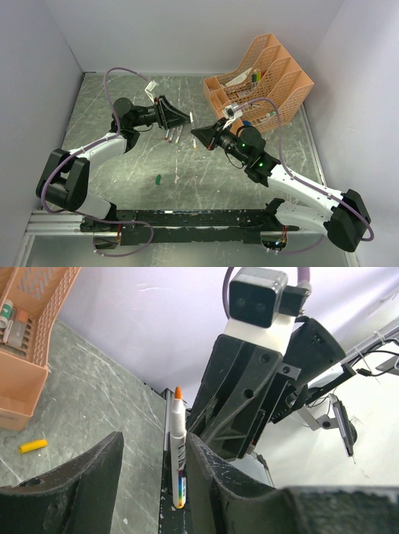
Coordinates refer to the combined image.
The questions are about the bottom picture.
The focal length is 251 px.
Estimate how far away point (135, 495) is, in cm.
47.9
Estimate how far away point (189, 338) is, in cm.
73.5
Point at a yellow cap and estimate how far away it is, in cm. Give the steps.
Location: (33, 445)
Edge pixels: (19, 449), (47, 441)
Size in pixels = √((47 − 19)² + (449 − 441)²) = 29 px
Physical size ≈ 4.3 cm
Distance from the camera = focal length × physical size ÷ size in pixels = 251 × 4.3 ÷ 29 = 37.2 cm
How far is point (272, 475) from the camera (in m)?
1.344
